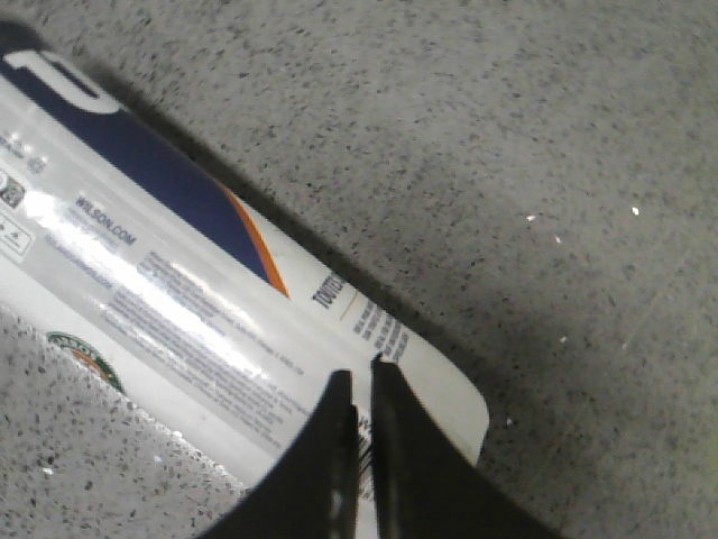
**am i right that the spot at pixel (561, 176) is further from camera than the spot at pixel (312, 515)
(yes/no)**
Yes

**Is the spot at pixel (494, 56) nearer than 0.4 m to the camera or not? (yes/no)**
Yes

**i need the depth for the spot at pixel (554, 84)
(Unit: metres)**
Approx. 0.252 m

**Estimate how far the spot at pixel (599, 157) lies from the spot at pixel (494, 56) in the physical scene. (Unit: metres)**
Approx. 0.066 m

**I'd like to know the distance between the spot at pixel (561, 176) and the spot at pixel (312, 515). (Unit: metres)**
Approx. 0.216 m

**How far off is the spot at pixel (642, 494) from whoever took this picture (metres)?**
Approx. 0.237 m

